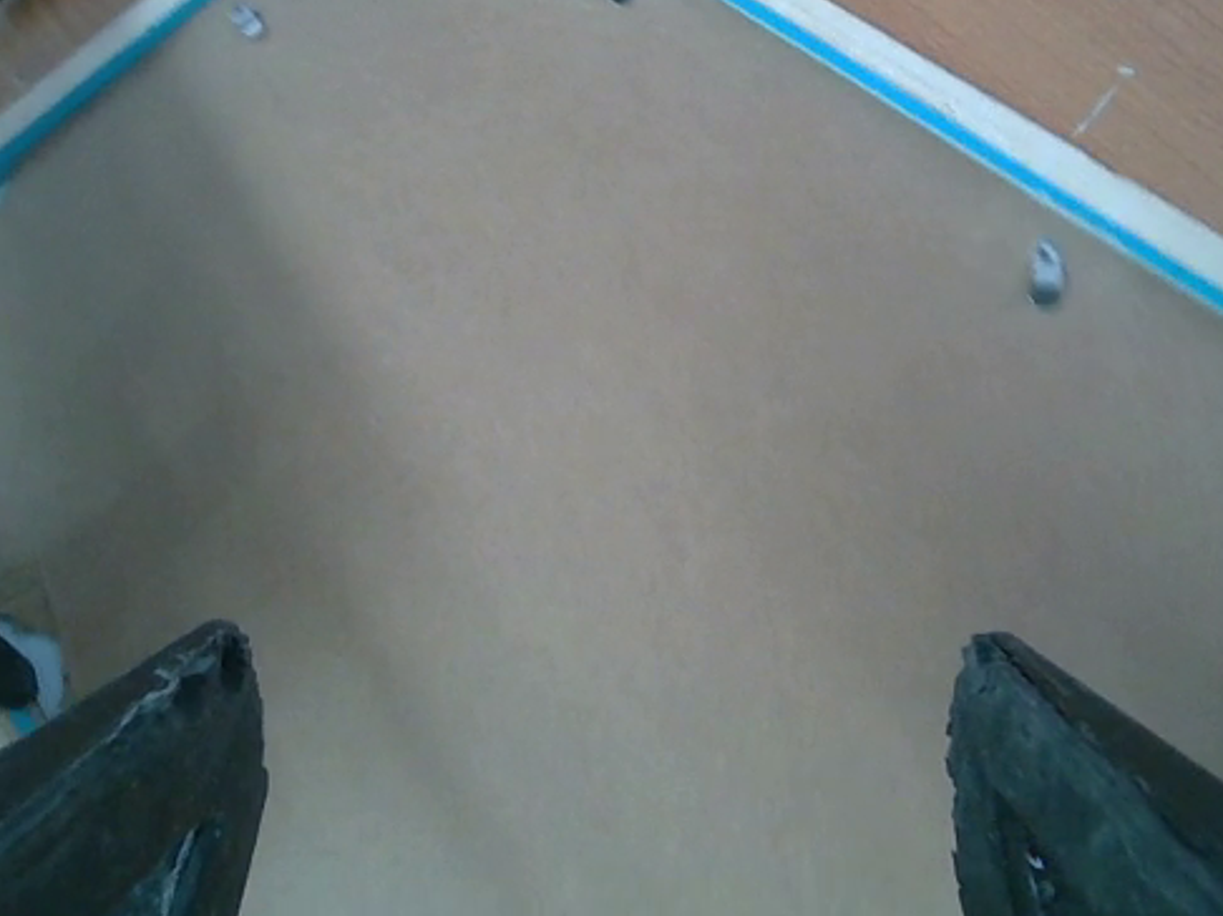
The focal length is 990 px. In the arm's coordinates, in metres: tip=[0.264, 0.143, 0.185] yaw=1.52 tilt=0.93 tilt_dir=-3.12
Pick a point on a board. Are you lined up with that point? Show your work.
Board: at (620, 386)
Where the gripper would land, going straight down: (684, 749)
Error right in the picture ≈ -0.015 m
Error up in the picture ≈ 0.100 m
Picture right, in the arm's axes = (cos(yaw), sin(yaw)) = (cos(1.52), sin(1.52)) = (0.051, 0.999)
Picture up, in the arm's axes = (-sin(yaw), cos(yaw)) = (-0.999, 0.051)
Move = error right * picture right + error up * picture up = -0.015 * (0.051, 0.999) + 0.100 * (-0.999, 0.051) = (-0.101, -0.010) m
New position = tip + move = (0.264, 0.143) + (-0.101, -0.010) = (0.163, 0.133) m
Distance to move = sqrt((-0.101)^2 + (-0.010)^2) = 0.101 m
Lined up (within 0.02 m)? 0.101 >= 0.02, so no
